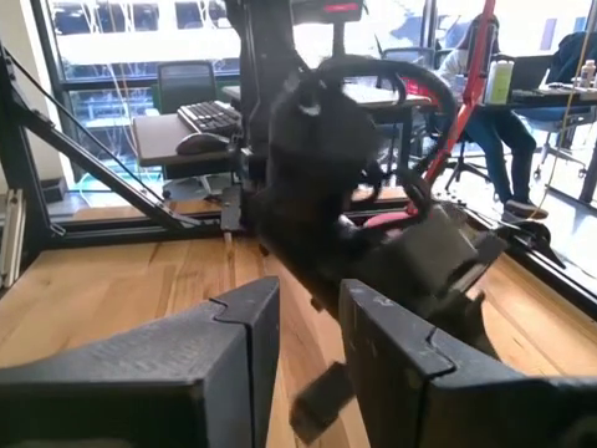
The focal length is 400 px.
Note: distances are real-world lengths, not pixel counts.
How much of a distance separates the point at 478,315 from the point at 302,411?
12.0 centimetres

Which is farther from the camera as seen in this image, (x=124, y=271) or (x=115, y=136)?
(x=115, y=136)

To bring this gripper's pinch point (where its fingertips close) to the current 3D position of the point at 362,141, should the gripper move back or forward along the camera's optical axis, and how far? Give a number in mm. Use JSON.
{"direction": "forward", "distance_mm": 117}

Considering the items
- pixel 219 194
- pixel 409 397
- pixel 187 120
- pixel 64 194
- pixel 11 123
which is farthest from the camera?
pixel 64 194

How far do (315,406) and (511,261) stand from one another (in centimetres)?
50.2

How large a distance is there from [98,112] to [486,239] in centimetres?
372.7

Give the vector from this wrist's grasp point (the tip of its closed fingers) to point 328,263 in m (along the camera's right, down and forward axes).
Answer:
(0.014, 0.006, 0.146)

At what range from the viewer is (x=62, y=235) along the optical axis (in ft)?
2.111

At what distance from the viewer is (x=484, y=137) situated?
2.876m

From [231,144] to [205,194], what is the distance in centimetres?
15.5

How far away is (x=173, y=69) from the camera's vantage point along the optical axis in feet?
10.076

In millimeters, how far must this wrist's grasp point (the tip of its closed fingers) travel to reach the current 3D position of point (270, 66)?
281

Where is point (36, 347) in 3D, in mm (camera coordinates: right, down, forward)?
(-292, 138, 429)

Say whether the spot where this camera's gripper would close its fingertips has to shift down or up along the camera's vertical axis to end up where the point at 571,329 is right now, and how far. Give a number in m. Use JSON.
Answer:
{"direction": "down", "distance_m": 0.099}

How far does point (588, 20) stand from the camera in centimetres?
310.9

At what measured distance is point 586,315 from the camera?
0.487 metres

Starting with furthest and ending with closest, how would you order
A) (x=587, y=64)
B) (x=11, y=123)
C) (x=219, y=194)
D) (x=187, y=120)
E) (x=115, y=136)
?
(x=115, y=136), (x=587, y=64), (x=187, y=120), (x=219, y=194), (x=11, y=123)

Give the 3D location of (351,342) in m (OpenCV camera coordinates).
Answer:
(0.012, 0.027, 0.093)

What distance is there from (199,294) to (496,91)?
7.556ft

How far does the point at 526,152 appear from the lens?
9.398ft

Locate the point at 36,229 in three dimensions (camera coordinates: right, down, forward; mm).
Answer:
(-419, 9, 618)

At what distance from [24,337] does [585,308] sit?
65.7cm

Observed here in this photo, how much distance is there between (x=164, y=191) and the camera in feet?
2.971

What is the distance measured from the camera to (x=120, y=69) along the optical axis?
328.9cm

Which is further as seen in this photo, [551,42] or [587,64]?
[551,42]

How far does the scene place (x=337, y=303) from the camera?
0.253 meters
